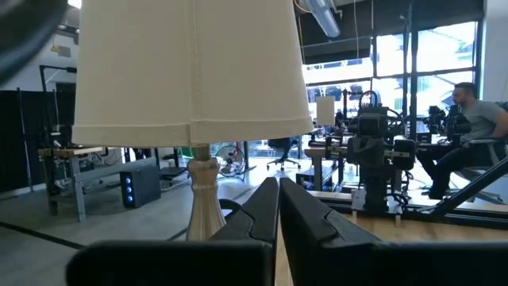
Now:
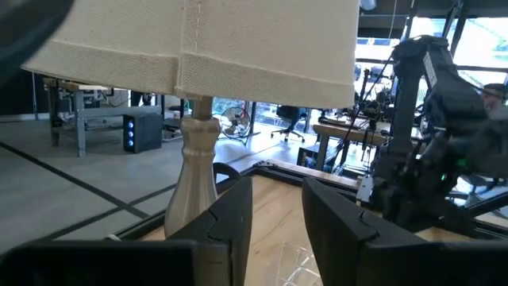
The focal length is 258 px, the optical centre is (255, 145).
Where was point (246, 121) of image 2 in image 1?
[240, 157]
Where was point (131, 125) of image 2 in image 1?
[128, 180]
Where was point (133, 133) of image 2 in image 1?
[131, 188]
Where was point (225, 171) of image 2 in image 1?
[228, 206]
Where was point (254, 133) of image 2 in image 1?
[250, 167]
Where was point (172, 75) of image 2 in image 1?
[187, 135]
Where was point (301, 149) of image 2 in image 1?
[298, 175]
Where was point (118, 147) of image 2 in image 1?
[118, 205]
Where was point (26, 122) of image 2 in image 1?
[21, 197]
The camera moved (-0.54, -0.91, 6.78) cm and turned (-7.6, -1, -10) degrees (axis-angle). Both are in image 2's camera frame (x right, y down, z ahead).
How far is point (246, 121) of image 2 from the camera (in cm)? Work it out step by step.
Match in image 1: (240, 157)
Lens distortion: small
Corrected for the turn = (240, 157) rotated by (7.6, 1, 10) degrees = (246, 120)
Disparity in y = 120 - 121 = -1 px, too small to triangulate
Depth by eye: about 478.1 cm
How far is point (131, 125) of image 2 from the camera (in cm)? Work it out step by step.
Match in image 1: (128, 180)
Lens distortion: small
Corrected for the turn = (128, 180) rotated by (7.6, 1, 10) degrees = (133, 124)
Disparity in x = 133 - 131 = 2 px, too small to triangulate
Depth by eye: about 337.2 cm
